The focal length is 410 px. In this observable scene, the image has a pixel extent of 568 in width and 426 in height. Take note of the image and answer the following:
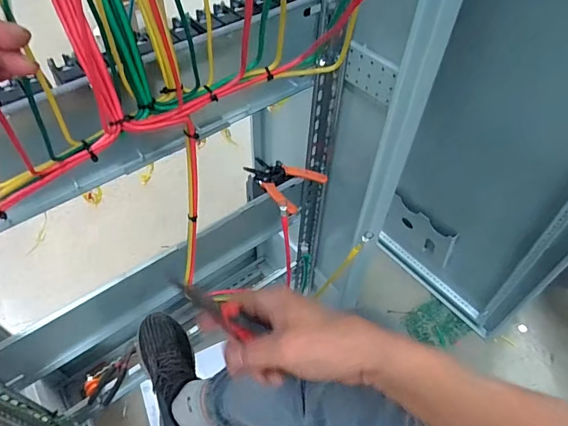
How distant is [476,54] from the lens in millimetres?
839

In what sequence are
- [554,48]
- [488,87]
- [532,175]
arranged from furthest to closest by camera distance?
[488,87] > [532,175] > [554,48]

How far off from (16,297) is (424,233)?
4.089 feet

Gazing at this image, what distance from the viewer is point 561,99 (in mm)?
652

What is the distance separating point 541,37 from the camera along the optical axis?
68.2cm

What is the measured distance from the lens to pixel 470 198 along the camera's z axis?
0.945 meters

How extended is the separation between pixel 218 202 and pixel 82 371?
2.103 ft

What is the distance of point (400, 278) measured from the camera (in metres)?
1.342

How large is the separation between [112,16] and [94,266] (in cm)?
114.9

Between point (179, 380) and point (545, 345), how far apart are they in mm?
1078

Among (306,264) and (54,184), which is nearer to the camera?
(54,184)

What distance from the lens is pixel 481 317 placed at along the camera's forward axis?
3.788 ft

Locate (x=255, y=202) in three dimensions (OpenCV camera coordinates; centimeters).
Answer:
(-5.2, -2.0, 72.8)

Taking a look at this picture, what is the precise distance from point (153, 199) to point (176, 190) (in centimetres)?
8.8

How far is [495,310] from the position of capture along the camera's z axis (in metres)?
1.058

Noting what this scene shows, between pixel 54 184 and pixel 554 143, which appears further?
pixel 554 143

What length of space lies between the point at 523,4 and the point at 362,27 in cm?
32.8

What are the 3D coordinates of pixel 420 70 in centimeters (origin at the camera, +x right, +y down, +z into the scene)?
(15.8, -16.7, 48.5)

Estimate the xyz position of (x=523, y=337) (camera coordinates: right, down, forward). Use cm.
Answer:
(70.4, 36.7, 124.2)

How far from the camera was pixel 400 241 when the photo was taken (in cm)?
127.9

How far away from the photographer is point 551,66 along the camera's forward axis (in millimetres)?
667

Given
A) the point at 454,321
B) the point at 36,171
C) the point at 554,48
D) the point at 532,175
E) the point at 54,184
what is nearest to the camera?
the point at 36,171

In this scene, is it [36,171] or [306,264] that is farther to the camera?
[306,264]
